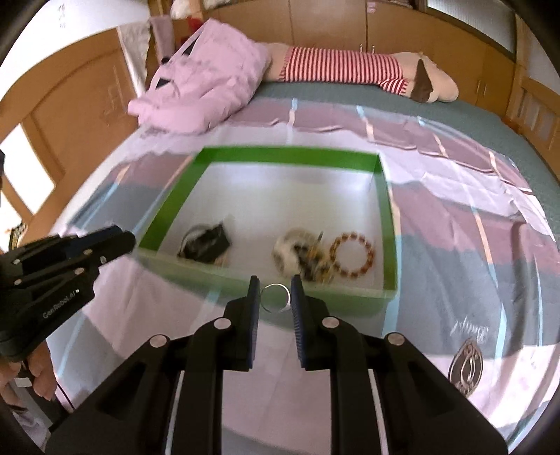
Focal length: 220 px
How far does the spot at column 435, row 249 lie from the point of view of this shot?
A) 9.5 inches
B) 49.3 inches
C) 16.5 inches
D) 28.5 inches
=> A
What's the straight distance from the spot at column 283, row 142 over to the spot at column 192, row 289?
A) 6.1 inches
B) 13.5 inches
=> B
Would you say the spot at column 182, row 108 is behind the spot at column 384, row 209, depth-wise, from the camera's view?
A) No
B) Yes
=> B
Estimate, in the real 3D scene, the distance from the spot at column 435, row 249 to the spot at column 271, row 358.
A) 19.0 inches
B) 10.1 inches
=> B
